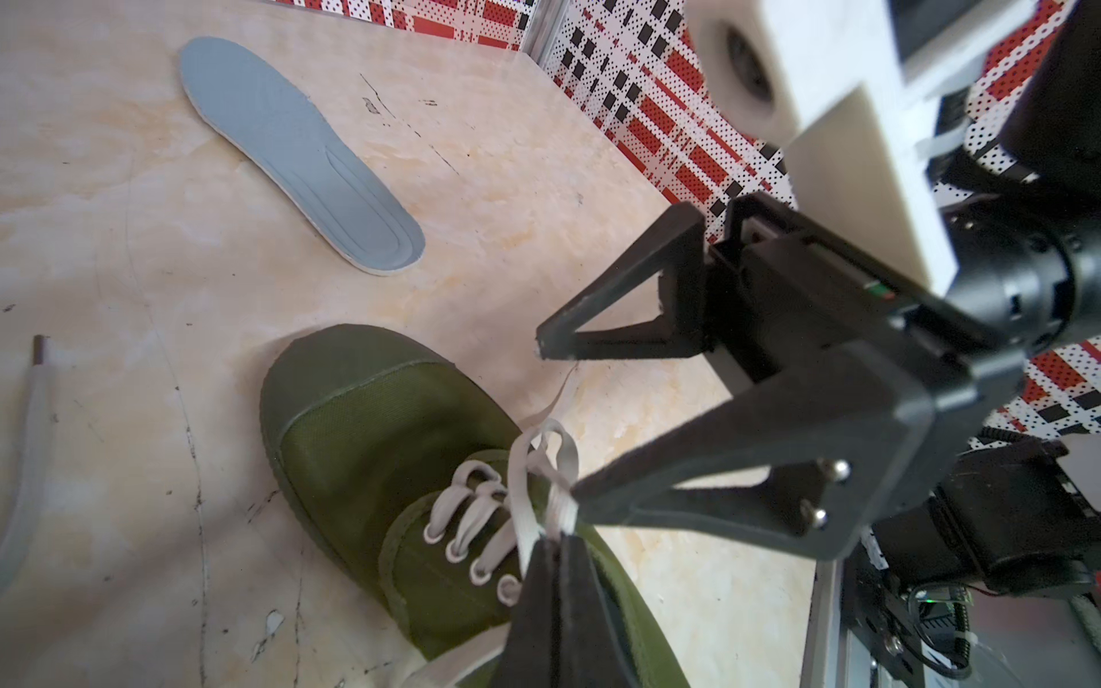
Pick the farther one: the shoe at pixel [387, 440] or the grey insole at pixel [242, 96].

Comparing how far the shoe at pixel [387, 440] and the grey insole at pixel [242, 96] are from the camera, the farther is the grey insole.

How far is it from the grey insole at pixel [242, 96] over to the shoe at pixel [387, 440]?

The vector from the grey insole at pixel [242, 96] to the shoe at pixel [387, 440] has a length of 286 millimetres.

